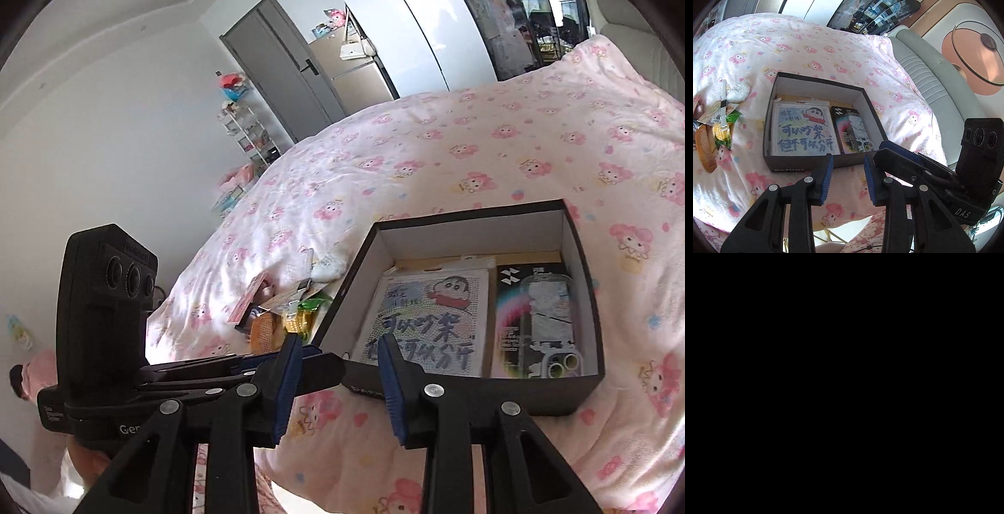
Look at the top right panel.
### How far does the black cardboard box at (x=784, y=165) lie from the point of view of this shot?
Approximately 20.8 cm.

### What's the distance from my viewpoint to the spot at (x=868, y=123)?
Approximately 39.0 cm.

### How far from the quilt at (x=819, y=50) is the cartoon sticker sheet at (x=804, y=130)?
Approximately 55.2 cm.

### For my depth test, please say which of the spot at (x=811, y=131) and the phone-case package at (x=850, y=130) is the farther object.
The phone-case package at (x=850, y=130).

### Please determine how far apart the black cardboard box at (x=784, y=165) and the grey padded headboard at (x=922, y=78) are.
Approximately 106.8 cm.

